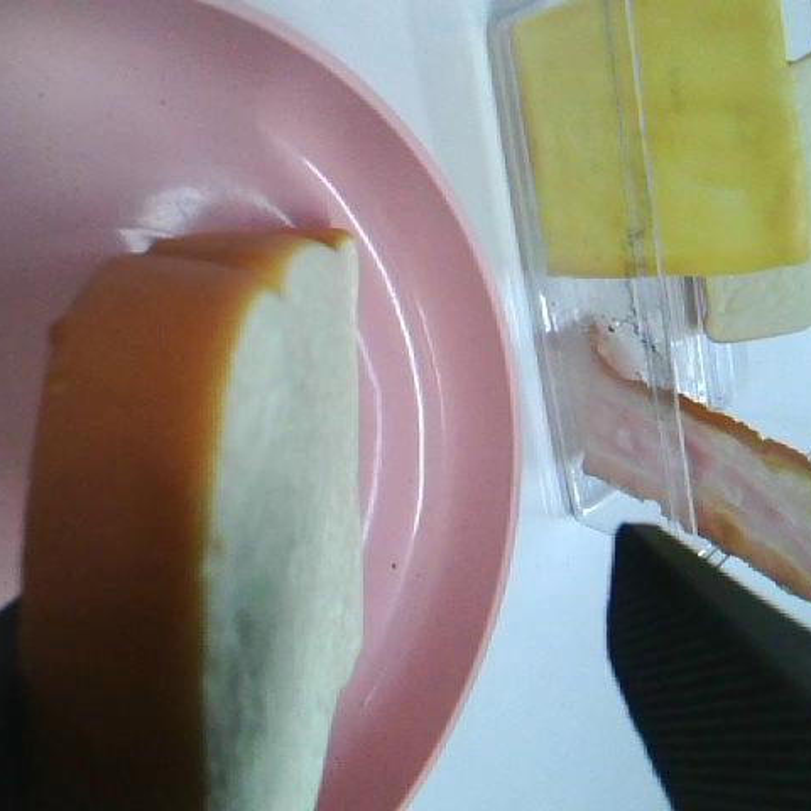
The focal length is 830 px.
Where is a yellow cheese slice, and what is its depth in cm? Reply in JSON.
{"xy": [717, 85], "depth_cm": 21.2}
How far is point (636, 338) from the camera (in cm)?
25.2
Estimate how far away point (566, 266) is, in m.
0.27
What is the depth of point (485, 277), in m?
0.21
